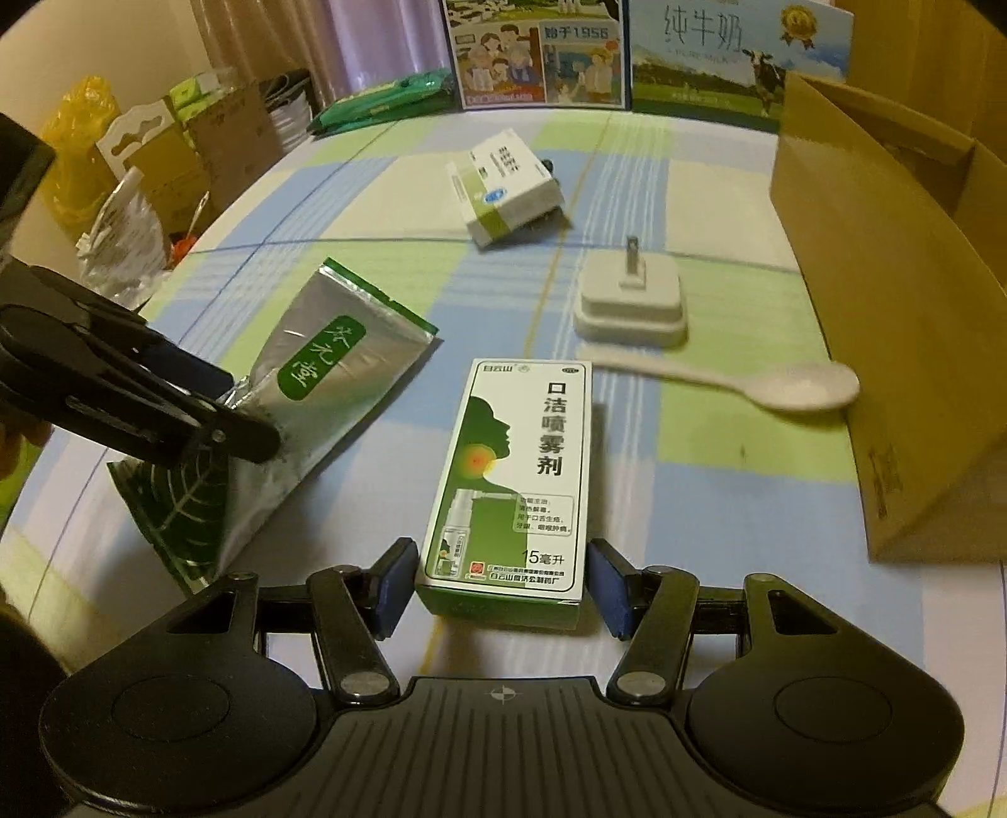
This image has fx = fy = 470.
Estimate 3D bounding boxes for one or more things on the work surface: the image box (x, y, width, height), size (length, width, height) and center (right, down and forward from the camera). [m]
white spoon: [577, 344, 283, 69], [0.151, 0.029, 0.024], [0.111, -0.021, 0.223] m

